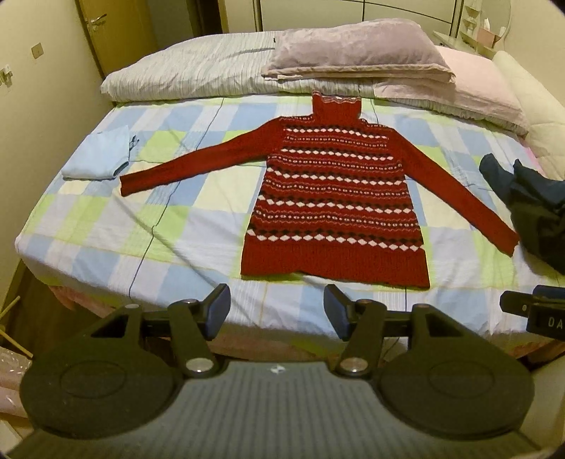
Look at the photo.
* **the checked bed sheet at (141, 226) to the red turtleneck sweater at (335, 197) dist (cm):** 47.9
* **the checked bed sheet at (141, 226) range from camera (cm):** 59.5
* **the folded light blue garment at (99, 155) depth estimate (cm):** 72.1
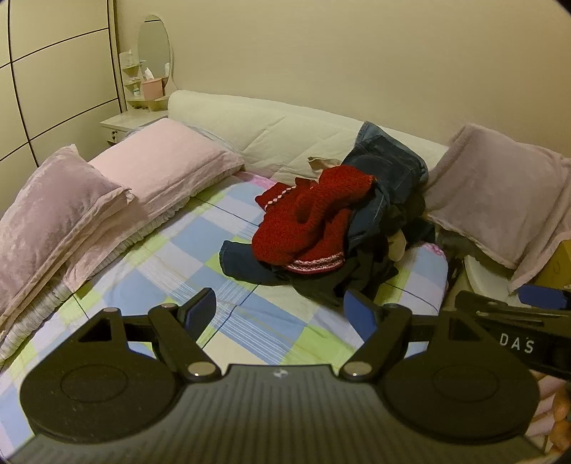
* **the spot at (449, 193) to the red sweater at (307, 221) dist (cm):** 43.6
* **the spot at (449, 193) range from camera (cm):** 65.5
* **the red sweater at (307, 221) depth estimate (cm):** 56.3
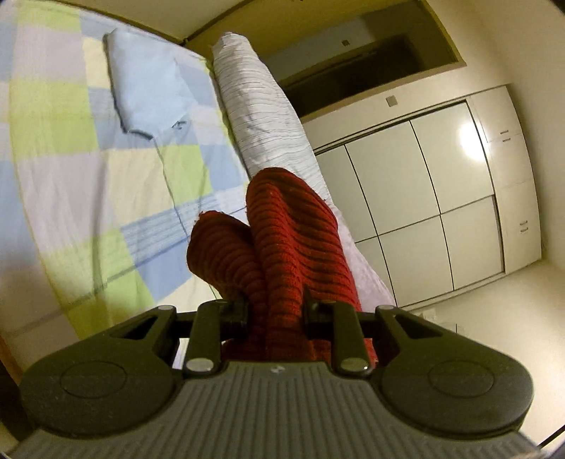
* **the checked bedsheet at (70, 170) to the rolled white striped quilt at (261, 116) dist (cm):** 64.2
* **the folded light blue shirt at (148, 91) range from camera (cm):** 47.5
* **the rolled white striped quilt at (261, 116) depth estimate (cm):** 83.0
